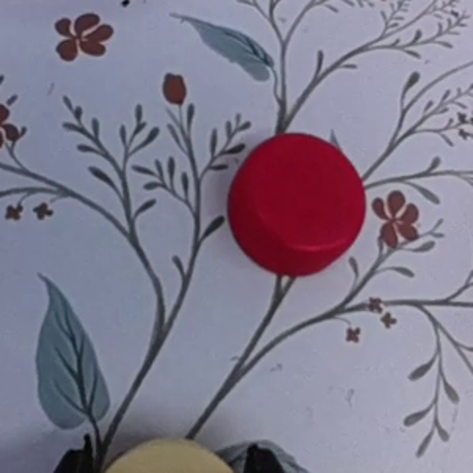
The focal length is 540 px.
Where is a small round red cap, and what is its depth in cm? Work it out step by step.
Pixel: (299, 197)
Opposite edges: (249, 158), (343, 253)
Size in pixels = √((343 - 249)² + (253 - 158)²) = 134 px
Real size ≈ 3.0 cm
Depth = focal length · real size / size in pixels = 540 · 3.0 / 134 = 12.1 cm
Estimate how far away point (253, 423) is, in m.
0.105
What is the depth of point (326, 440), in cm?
10.6
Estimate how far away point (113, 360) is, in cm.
10.7
